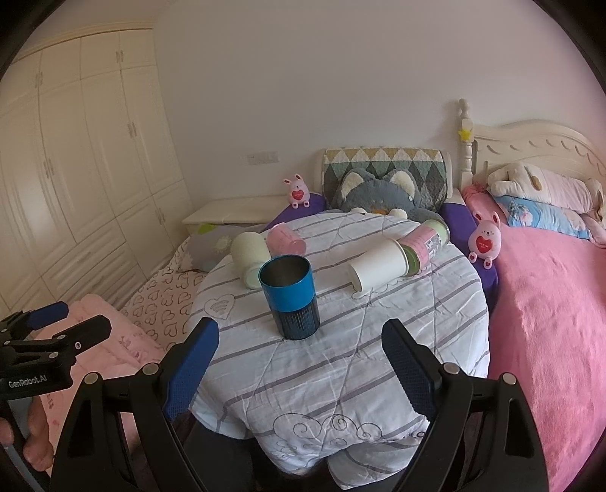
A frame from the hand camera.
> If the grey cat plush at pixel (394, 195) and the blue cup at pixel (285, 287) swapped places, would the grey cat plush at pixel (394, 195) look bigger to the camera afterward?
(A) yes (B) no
(A) yes
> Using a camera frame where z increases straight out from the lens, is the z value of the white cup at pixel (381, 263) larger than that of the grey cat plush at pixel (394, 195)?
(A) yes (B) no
(B) no
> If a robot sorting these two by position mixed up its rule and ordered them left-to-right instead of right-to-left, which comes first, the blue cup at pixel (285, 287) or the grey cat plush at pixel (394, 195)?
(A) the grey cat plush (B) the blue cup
(B) the blue cup
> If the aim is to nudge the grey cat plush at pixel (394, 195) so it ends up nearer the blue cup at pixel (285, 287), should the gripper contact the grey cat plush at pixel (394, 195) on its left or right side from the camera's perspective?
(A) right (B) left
(A) right
